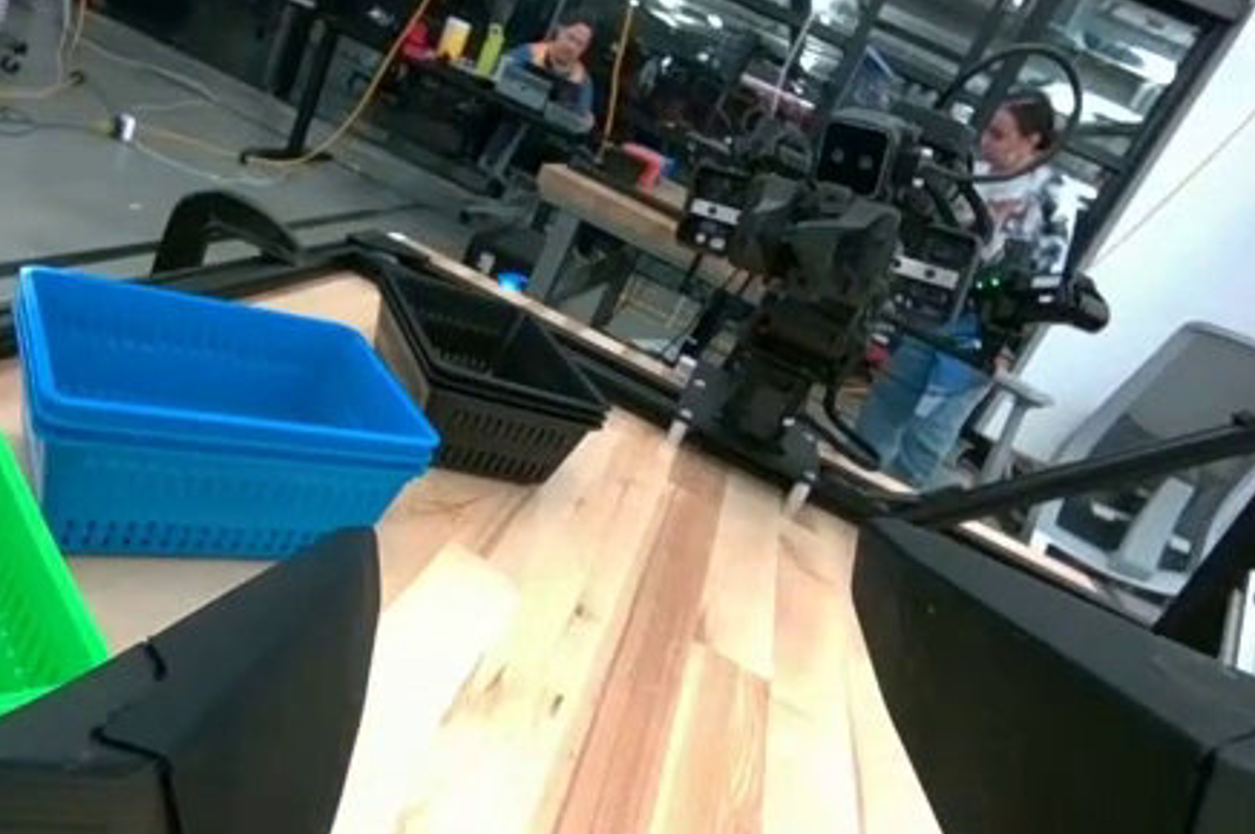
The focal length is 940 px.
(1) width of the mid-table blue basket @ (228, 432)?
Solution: Approximately 6.0 inches.
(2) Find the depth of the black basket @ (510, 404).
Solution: Looks like 20.3 inches.
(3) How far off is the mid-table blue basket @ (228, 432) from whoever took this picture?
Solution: Around 13.3 inches.
